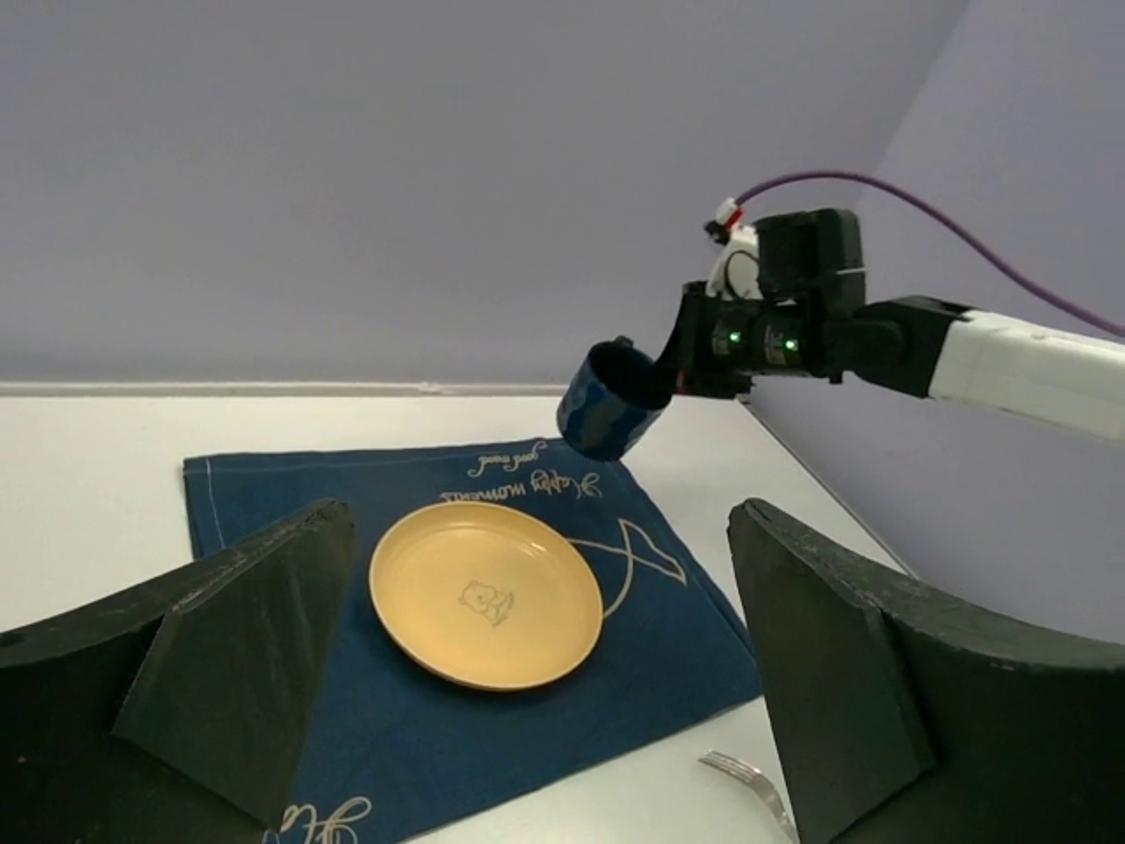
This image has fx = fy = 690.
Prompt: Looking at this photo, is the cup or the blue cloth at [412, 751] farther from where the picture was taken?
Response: cup

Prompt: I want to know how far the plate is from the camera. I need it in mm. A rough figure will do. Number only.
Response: 595

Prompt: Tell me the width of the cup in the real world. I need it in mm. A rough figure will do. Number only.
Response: 113

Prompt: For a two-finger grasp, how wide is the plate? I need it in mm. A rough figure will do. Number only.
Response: 198

